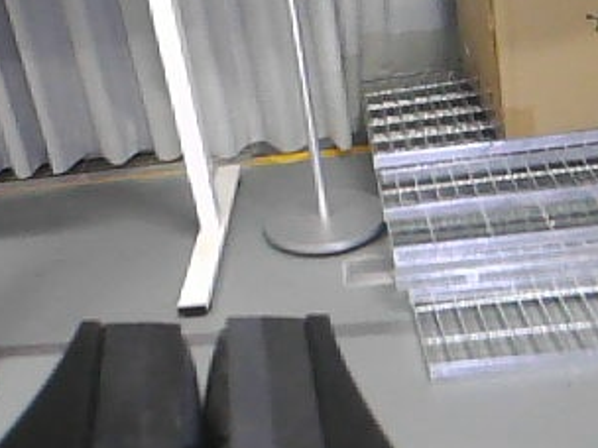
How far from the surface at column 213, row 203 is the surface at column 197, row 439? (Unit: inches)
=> About 81.4in, straight-line.
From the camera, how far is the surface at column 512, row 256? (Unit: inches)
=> Roughly 70.9in.
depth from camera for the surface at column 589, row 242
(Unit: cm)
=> About 178.9cm from the camera.
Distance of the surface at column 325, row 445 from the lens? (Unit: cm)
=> Approximately 9.8cm.
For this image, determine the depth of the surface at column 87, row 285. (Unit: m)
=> Approximately 2.105m.
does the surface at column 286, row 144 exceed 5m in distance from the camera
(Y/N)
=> N
